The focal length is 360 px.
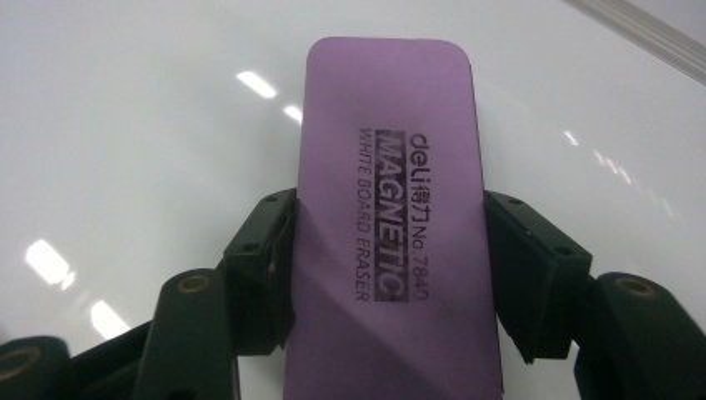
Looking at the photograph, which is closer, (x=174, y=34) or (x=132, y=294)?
(x=132, y=294)

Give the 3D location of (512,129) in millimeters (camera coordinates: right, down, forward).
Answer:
(62, -28, 138)

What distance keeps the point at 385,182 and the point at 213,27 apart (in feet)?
0.351

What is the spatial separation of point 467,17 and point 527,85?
0.039 meters

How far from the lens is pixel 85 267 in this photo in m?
0.112

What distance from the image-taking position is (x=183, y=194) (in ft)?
0.398

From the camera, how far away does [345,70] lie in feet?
0.307

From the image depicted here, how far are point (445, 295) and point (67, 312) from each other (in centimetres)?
11.1

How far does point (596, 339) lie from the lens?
0.063 metres

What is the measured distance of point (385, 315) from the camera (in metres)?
0.078

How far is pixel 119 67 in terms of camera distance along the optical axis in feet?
0.441

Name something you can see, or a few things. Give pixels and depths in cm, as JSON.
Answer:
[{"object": "board", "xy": [125, 125], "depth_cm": 12.7}, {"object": "eraser", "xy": [392, 225], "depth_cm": 8.2}]

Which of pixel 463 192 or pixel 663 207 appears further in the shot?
pixel 663 207

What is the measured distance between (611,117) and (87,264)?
19.7cm

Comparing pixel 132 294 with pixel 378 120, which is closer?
pixel 378 120

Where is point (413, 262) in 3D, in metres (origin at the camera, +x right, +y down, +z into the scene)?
(0.014, 0.014, 0.080)

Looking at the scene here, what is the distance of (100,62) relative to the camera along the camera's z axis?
13.4 cm

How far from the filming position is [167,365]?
48 mm
